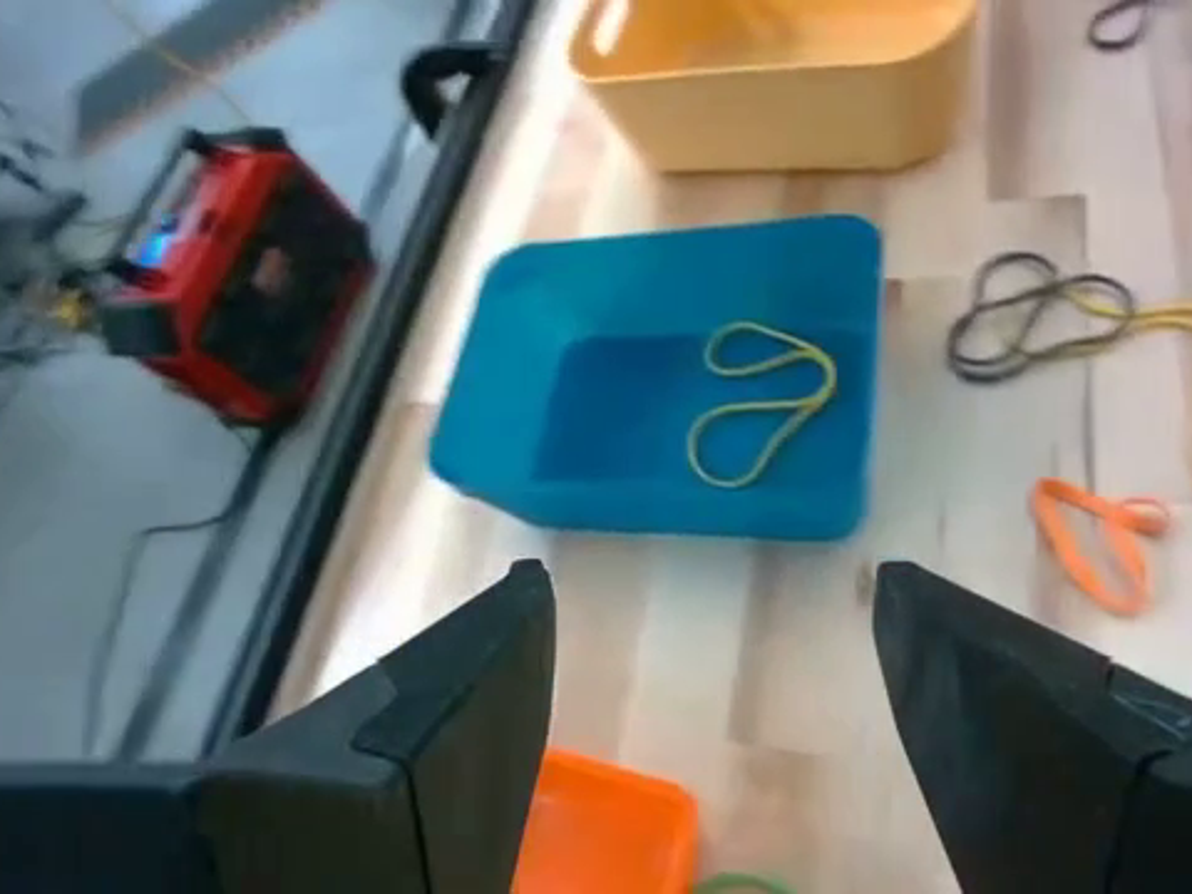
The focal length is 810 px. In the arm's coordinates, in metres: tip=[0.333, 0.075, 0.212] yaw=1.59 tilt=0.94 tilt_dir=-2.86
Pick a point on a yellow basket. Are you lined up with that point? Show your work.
Yellow basket: pixel (746, 85)
Where the gripper would land if lowered vertically: (880, 809)
Offset right in the picture ≈ -0.008 m
Offset up in the picture ≈ 0.304 m
Picture right, in the arm's axes = (cos(yaw), sin(yaw)) = (cos(1.59), sin(1.59)) = (-0.019, 1.000)
Picture up, in the arm's axes = (-sin(yaw), cos(yaw)) = (-1.000, -0.019)
Move = offset right * picture right + offset up * picture up = -0.008 * (-0.019, 1.000) + 0.304 * (-1.000, -0.019) = (-0.304, -0.014) m
Goal = tip + move = (0.333, 0.075) + (-0.304, -0.014) = (0.029, 0.061) m
Length of the move = sqrt((-0.304)^2 + (-0.014)^2) = 0.304 m
Lined up (within 0.02 m)? 0.304 >= 0.02, so no
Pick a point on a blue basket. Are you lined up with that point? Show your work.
Blue basket: pixel (584, 386)
Where the gripper would land if lowered vertically: (880, 809)
Offset right in the picture ≈ -0.117 m
Offset up in the picture ≈ 0.207 m
Picture right, in the arm's axes = (cos(yaw), sin(yaw)) = (cos(1.59), sin(1.59)) = (-0.019, 1.000)
Picture up, in the arm's axes = (-sin(yaw), cos(yaw)) = (-1.000, -0.019)
Move = offset right * picture right + offset up * picture up = -0.117 * (-0.019, 1.000) + 0.207 * (-1.000, -0.019) = (-0.205, -0.121) m
Goal = tip + move = (0.333, 0.075) + (-0.205, -0.121) = (0.128, -0.046) m
Length of the move = sqrt((-0.205)^2 + (-0.121)^2) = 0.238 m
Lined up (within 0.02 m)? 0.238 >= 0.02, so no
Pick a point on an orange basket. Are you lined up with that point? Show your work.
Orange basket: pixel (614, 820)
Where the gripper would land if lowered vertically: (880, 809)
Offset right in the picture ≈ -0.100 m
Offset up in the picture ≈ 0.000 m
Picture right, in the arm's axes = (cos(yaw), sin(yaw)) = (cos(1.59), sin(1.59)) = (-0.019, 1.000)
Picture up, in the arm's axes = (-sin(yaw), cos(yaw)) = (-1.000, -0.019)
Move = offset right * picture right + offset up * picture up = -0.100 * (-0.019, 1.000) + 0.000 * (-1.000, -0.019) = (0.002, -0.100) m
Goal = tip + move = (0.333, 0.075) + (0.002, -0.100) = (0.335, -0.025) m
Length of the move = sqrt(0.002^2 + (-0.100)^2) = 0.100 m
Lined up (within 0.02 m)? 0.100 >= 0.02, so no
